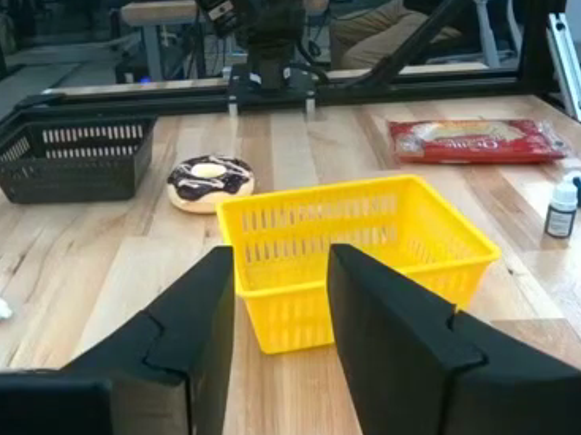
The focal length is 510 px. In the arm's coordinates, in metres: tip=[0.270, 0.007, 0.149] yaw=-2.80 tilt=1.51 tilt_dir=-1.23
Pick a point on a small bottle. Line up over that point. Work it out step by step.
Small bottle: at (561, 215)
Going straight down, the gripper lands: below the image
Error right in the image ≈ 0.228 m
Error up in the image ≈ 0.256 m
Image right, in the arm's axes = (cos(yaw), sin(yaw)) = (cos(-2.80), sin(-2.80)) = (-0.942, -0.335)
Image up, in the arm's axes = (-sin(yaw), cos(yaw)) = (0.335, -0.942)
Move = error right × image right + error up × image up = 0.228 × (-0.942, -0.335) + 0.256 × (0.335, -0.942) = (-0.129, -0.318) m
Goal = tip + move = (0.270, 0.007) + (-0.129, -0.318) = (0.141, -0.311) m
Distance to move = √((-0.129)² + (-0.318)²) = 0.343 m
Lined up before the move (within 0.02 m)? 0.343 ≥ 0.02, so no
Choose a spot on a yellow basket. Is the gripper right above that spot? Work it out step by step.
Yellow basket: at (385, 215)
Going straight down, the gripper lands: below the image
Error right in the image ≈ 0.092 m
Error up in the image ≈ 0.255 m
Image right, in the arm's axes = (cos(yaw), sin(yaw)) = (cos(-2.80), sin(-2.80)) = (-0.942, -0.335)
Image up, in the arm's axes = (-sin(yaw), cos(yaw)) = (0.335, -0.942)
Move = error right × image right + error up × image up = 0.092 × (-0.942, -0.335) + 0.255 × (0.335, -0.942) = (-0.001, -0.271) m
Goal = tip + move = (0.270, 0.007) + (-0.001, -0.271) = (0.269, -0.264) m
Distance to move = √((-0.001)² + (-0.271)²) = 0.271 m
Lined up (within 0.02 m)? 0.271 ≥ 0.02, so no
